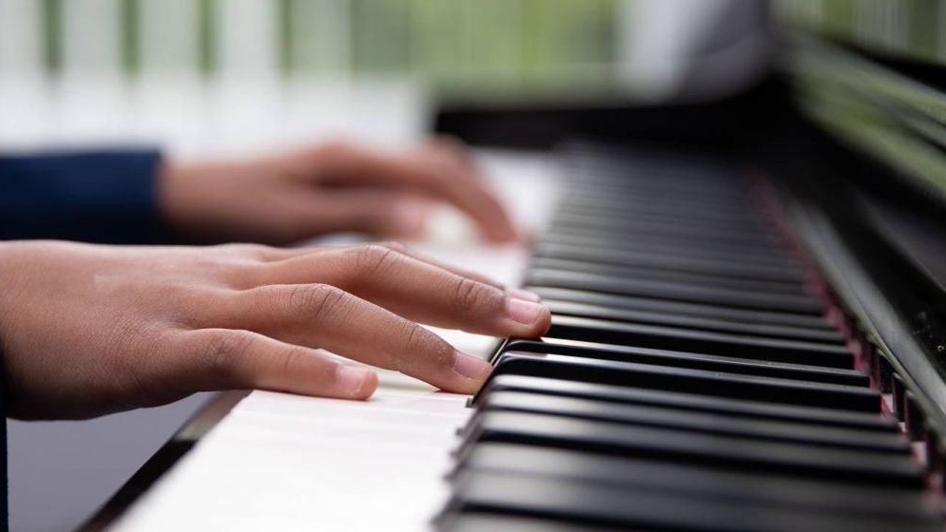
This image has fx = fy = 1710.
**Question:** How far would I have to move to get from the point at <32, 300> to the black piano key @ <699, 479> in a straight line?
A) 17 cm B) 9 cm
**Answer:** A) 17 cm

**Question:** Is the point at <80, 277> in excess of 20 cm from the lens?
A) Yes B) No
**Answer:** A) Yes

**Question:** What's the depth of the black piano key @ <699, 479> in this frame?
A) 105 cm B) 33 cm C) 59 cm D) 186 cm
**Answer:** B) 33 cm

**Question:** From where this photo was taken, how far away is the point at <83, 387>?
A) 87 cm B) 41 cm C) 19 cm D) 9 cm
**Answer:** B) 41 cm

